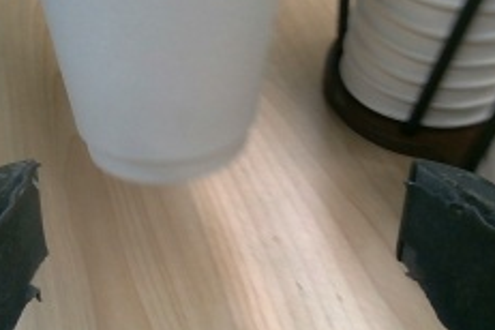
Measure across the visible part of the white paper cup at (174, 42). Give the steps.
Actual span ≈ 6.1 cm
Endpoints: (54, 42), (266, 42)
Span in the image = 266 - 54 = 212 px
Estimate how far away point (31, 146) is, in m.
0.277
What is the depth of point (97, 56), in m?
0.126
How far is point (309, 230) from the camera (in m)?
0.225
